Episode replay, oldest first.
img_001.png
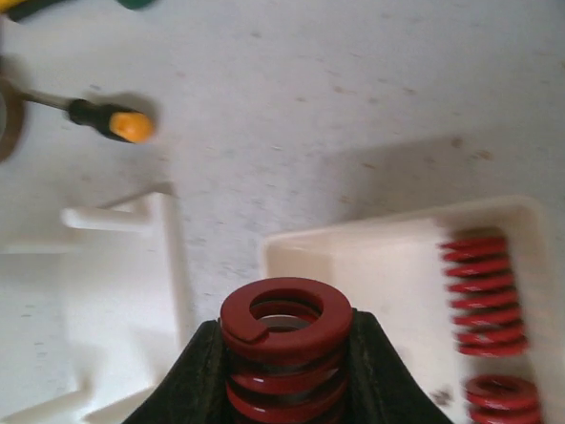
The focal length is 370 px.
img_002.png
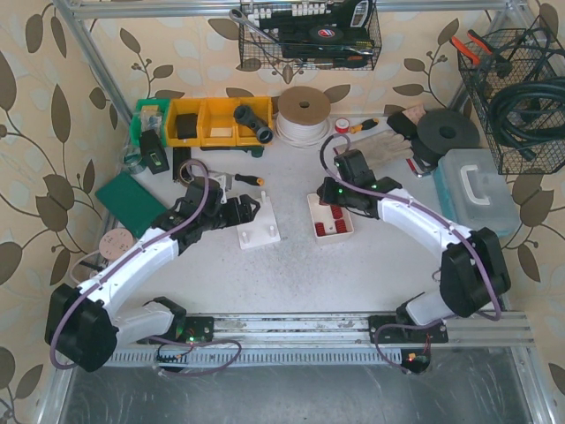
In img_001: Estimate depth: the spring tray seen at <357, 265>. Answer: 21.3 cm
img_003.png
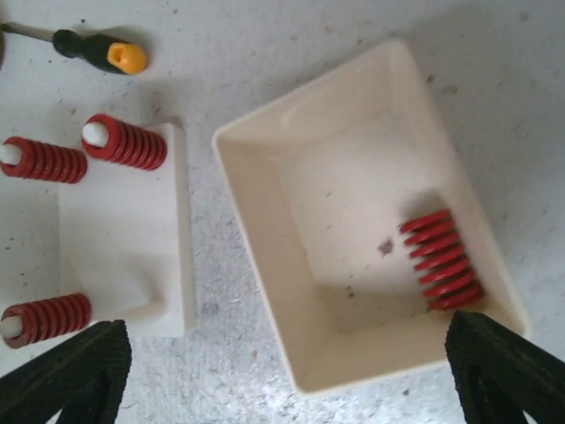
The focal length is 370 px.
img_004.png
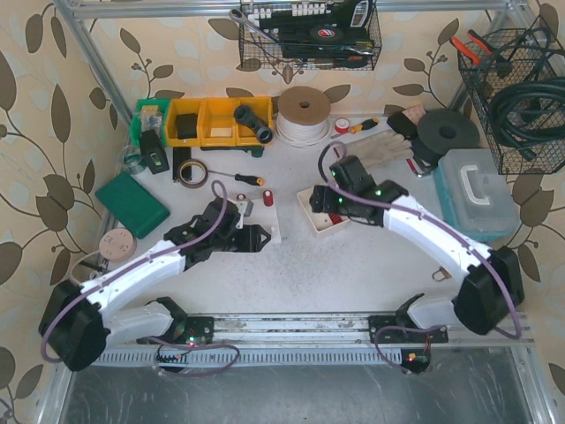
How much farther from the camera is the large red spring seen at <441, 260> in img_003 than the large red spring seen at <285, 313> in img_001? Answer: 9.2 cm
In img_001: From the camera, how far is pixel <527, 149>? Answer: 18.3 cm
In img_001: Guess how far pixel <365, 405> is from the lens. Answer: 6.8 cm
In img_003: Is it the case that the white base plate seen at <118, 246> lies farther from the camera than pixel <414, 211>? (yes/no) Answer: yes
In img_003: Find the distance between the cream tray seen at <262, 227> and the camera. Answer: 20.7 cm
